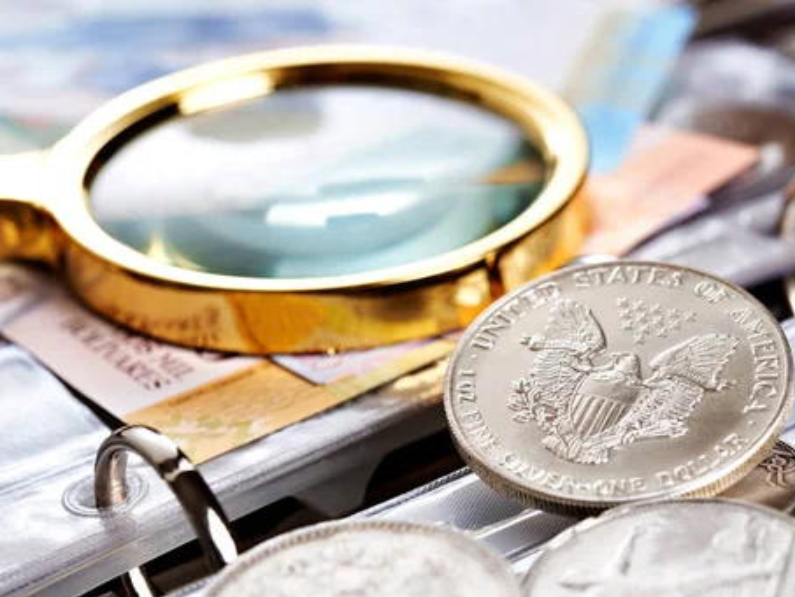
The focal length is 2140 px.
(1) Which sits closer to the camera, the tarnished coin at <620, 388> or the magnifier lens at <318, 181>, in this frame?
Solution: the tarnished coin
